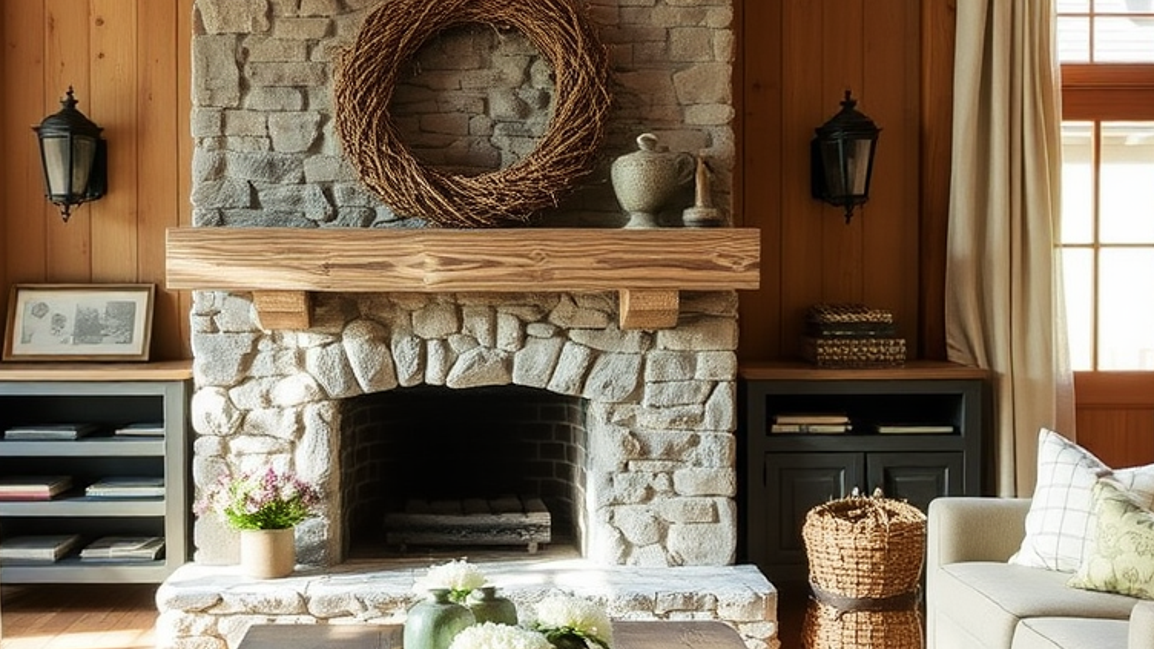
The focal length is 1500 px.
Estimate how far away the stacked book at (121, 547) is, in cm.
525.8
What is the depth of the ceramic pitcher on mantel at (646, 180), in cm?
490.2
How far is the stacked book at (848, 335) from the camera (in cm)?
531.2
